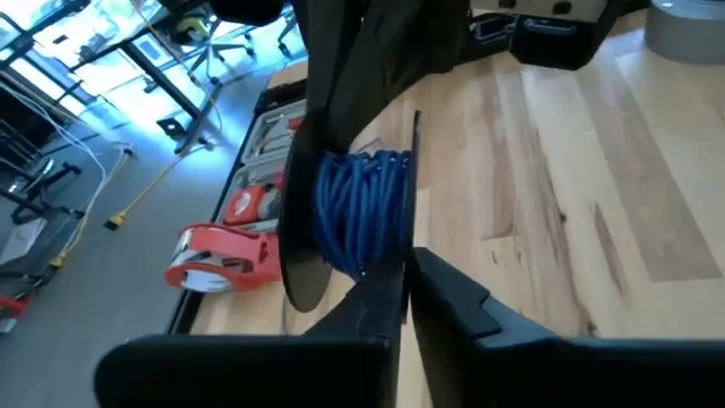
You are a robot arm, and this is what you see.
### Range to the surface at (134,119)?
The depth is 3.64 m.

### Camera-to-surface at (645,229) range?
Approximately 0.31 m.

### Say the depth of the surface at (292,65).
The camera is 0.78 m from the surface at (292,65).

